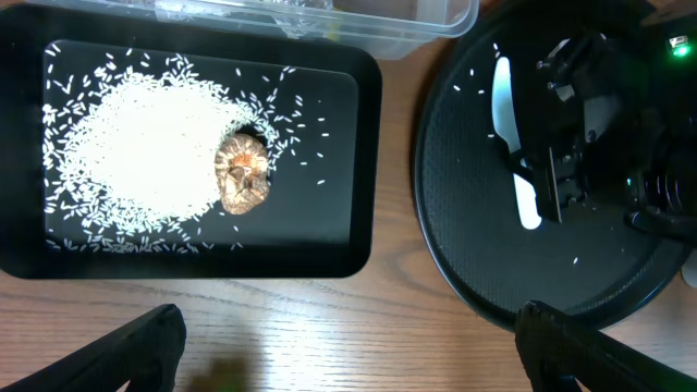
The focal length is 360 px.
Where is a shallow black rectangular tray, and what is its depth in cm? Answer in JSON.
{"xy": [306, 232], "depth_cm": 32.3}
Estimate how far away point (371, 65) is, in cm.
29.3
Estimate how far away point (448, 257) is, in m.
0.355
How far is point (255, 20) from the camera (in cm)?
23.4
